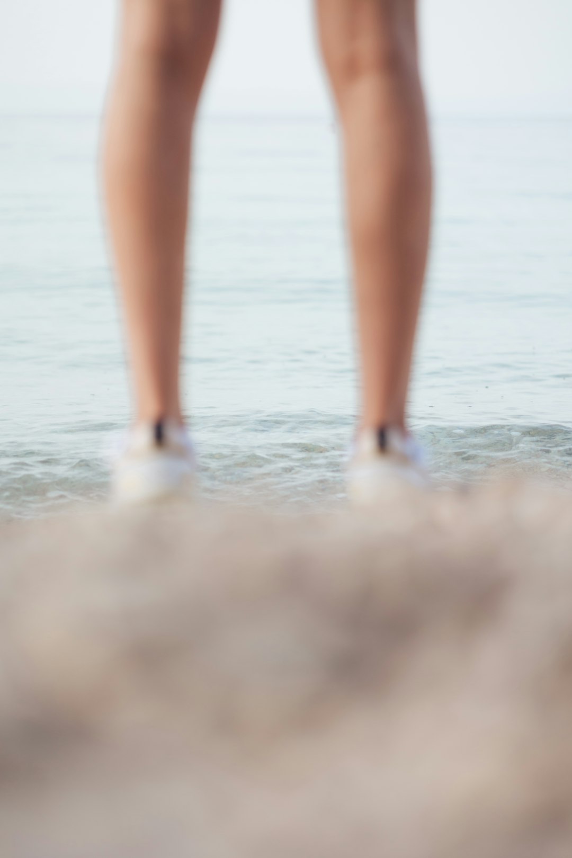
<question>Jaw opening for the white sneaker seen at column 153, row 463? (in m)</question>
<answer>0.08 m</answer>
<question>Estimate the camera's range to the white sneaker seen at column 153, row 463. (in m)</question>
<answer>It's roughly 1.55 m from the lens.</answer>
